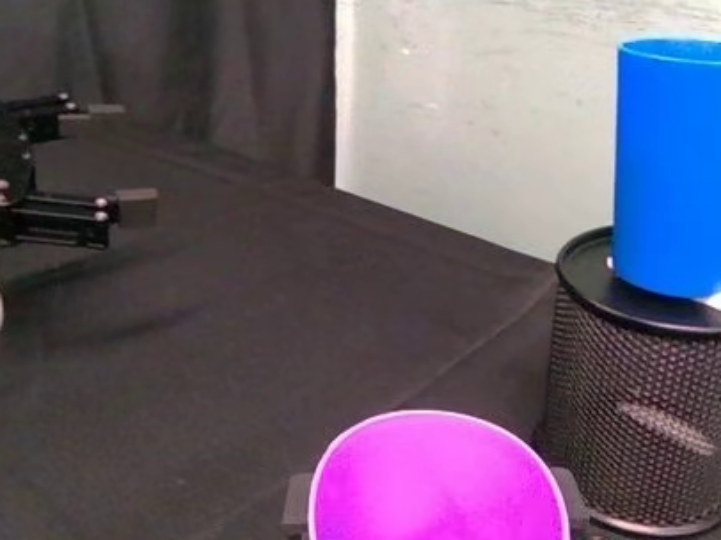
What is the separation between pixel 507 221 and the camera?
2.880ft

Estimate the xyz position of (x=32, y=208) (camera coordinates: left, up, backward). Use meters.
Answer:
(0.149, 0.028, -0.322)

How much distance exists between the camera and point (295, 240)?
0.536 meters

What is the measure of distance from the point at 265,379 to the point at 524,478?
235 millimetres

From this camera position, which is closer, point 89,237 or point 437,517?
point 437,517

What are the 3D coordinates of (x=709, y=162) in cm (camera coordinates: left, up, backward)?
(-11.0, 3.4, -21.6)

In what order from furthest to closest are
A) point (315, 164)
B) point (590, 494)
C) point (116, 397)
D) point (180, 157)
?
point (315, 164) > point (180, 157) > point (116, 397) > point (590, 494)

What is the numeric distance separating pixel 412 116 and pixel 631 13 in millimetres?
318

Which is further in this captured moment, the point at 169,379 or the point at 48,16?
the point at 48,16

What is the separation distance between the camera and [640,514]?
0.878 ft

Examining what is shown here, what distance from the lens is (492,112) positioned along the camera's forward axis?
841 millimetres

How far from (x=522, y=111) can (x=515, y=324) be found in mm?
453

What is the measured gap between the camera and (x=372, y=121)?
98.5cm

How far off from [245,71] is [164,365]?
61.4 centimetres

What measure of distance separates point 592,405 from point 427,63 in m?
0.697

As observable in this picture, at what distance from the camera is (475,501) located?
0.164 m

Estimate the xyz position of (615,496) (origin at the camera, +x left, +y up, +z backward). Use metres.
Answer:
(-0.100, -0.089, -0.270)

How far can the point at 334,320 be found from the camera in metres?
0.428

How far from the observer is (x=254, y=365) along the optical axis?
385 millimetres

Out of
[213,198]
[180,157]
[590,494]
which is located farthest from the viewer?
[180,157]

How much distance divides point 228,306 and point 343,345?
0.284 ft

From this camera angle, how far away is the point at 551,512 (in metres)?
0.147
